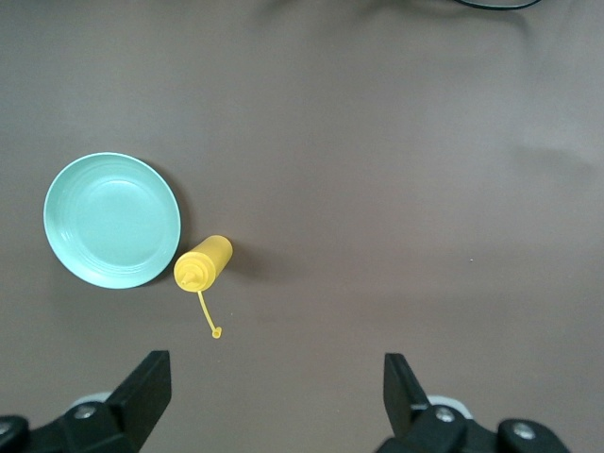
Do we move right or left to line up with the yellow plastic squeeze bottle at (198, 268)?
left

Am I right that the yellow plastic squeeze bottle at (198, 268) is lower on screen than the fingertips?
no

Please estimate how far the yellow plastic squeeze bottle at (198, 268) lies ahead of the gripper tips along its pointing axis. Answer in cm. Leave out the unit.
25.0

